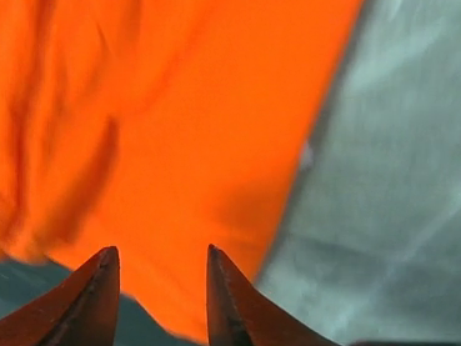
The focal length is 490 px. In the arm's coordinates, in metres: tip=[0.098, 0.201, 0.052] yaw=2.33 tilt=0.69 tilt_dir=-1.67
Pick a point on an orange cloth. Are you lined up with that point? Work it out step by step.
Orange cloth: pixel (89, 78)
Going straight down, the gripper lands at: (215, 216)
Offset right in the image ≈ -0.048 m
Offset up in the image ≈ 0.048 m
Image right, in the arm's axes = (cos(yaw), sin(yaw)) = (cos(2.33), sin(2.33)) = (-0.688, 0.725)
Image up, in the arm's axes = (-sin(yaw), cos(yaw)) = (-0.725, -0.688)
Move = offset right · image right + offset up · image up = -0.048 · (-0.688, 0.725) + 0.048 · (-0.725, -0.688) = (-0.002, -0.068) m
New position = tip + move = (0.098, 0.201) + (-0.002, -0.068) = (0.096, 0.133) m
Length of the move = √((-0.002)² + (-0.068)²) = 0.068 m
Lined up (within 0.02 m)? 0.068 ≥ 0.02, so no
